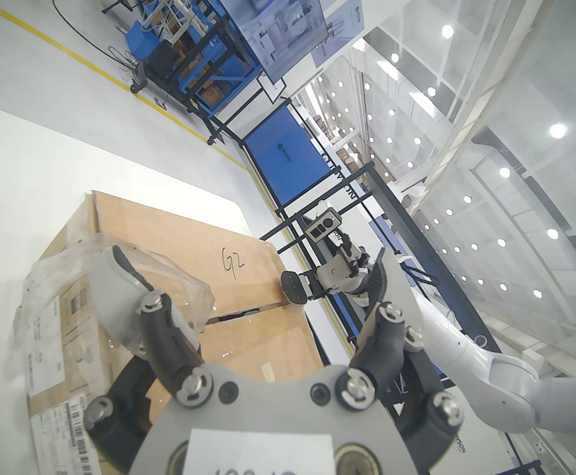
**Which of the point at (240, 245) and the box @ (181, 253) is the camera farther from?**
The point at (240, 245).

**Determine whether the point at (451, 117) is positioned farther from the camera than the point at (481, 218).**
No.

**Check which of the point at (275, 261) and the point at (239, 296) is farther from the camera.**
The point at (275, 261).

**If I'm looking through this camera, how far away is the point at (293, 161)? No need to be exact.**
3.4 m.

**What's the straight distance from the point at (293, 161) over to the box @ (181, 253)? No need to be exact.**
3.5 m.

**Can you tell how far the point at (332, 71) is from the camera? No need to be exact.**
4.3 m.

